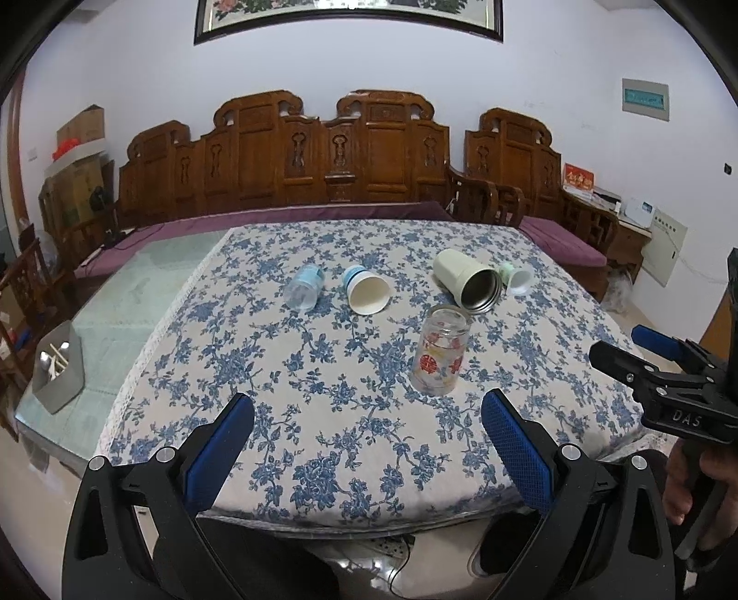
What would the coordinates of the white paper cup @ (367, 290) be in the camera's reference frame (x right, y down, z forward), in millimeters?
(-1, -38, 471)
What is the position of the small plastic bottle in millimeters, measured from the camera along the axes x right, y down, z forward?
(-111, -39, 474)
